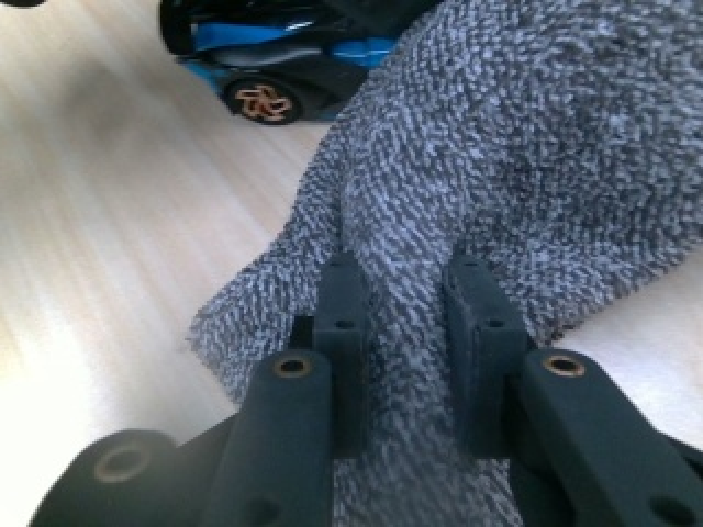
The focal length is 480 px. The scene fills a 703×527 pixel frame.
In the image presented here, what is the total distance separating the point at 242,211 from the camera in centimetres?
15.2

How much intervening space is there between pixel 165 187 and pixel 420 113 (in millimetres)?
101

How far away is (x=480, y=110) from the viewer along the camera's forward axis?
0.091 meters

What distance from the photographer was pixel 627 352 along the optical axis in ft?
0.376

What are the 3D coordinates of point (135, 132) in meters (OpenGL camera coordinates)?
(-0.078, 0.047, -0.174)

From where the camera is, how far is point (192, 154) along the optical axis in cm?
16.4

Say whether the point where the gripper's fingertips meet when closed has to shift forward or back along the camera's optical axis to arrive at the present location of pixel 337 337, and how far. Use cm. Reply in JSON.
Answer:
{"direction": "back", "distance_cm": 4.0}

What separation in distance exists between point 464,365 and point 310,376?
2.6 centimetres

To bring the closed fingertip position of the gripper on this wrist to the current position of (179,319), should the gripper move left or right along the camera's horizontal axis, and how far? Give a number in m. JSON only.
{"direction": "left", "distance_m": 0.062}

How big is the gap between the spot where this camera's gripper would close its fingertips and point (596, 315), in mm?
49

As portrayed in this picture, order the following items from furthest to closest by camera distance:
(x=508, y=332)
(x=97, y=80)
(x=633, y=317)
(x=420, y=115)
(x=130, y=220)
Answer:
(x=97, y=80) → (x=130, y=220) → (x=633, y=317) → (x=420, y=115) → (x=508, y=332)

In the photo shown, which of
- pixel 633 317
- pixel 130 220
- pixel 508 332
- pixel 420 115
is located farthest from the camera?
pixel 130 220

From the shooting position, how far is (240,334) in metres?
0.100

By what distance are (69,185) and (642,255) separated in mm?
178

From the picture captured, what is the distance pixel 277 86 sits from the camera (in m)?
0.143

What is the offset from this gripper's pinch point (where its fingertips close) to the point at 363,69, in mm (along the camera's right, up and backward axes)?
(-7, 62, -24)

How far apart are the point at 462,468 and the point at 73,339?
0.124m

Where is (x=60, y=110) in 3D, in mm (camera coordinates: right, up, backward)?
(-113, 59, -186)

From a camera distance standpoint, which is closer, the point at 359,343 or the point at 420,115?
the point at 359,343

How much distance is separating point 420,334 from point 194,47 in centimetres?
10.8

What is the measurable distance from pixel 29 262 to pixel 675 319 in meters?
0.194

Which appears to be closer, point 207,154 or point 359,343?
point 359,343

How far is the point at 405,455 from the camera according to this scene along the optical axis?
8.1cm

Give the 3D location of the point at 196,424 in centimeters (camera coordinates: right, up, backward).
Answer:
(-4.2, -4.3, -12.9)

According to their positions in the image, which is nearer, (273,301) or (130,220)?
(273,301)

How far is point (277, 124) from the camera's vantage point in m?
0.159

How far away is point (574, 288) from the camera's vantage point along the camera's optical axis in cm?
9.0
